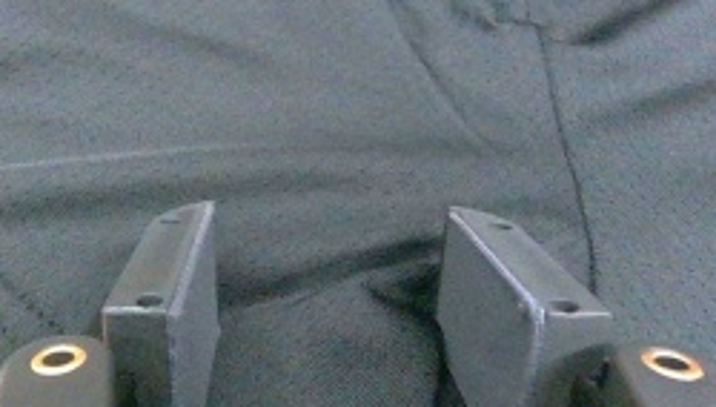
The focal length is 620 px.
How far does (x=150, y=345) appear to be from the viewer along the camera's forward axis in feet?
0.234

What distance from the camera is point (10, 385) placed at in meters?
0.061

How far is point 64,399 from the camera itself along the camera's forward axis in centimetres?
5.9

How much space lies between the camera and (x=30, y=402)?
58 mm

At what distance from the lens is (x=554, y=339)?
7.8 cm

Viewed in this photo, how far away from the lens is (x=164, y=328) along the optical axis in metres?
0.071

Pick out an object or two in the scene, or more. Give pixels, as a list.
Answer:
- shirt [310, 78]
